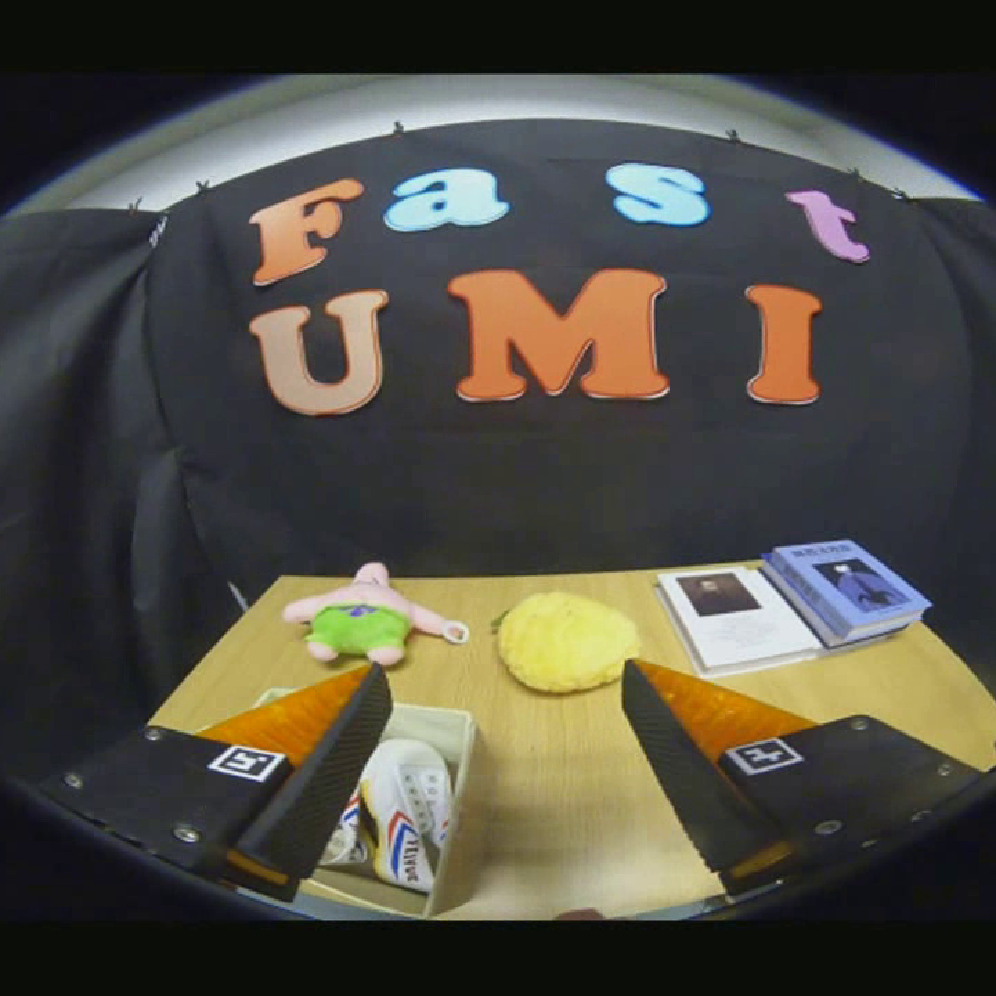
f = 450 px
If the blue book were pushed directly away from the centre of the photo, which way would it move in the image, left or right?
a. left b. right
b
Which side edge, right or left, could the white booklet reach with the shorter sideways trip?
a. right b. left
a
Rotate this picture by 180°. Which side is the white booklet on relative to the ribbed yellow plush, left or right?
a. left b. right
a
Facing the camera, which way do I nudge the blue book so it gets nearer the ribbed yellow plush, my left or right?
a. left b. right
b
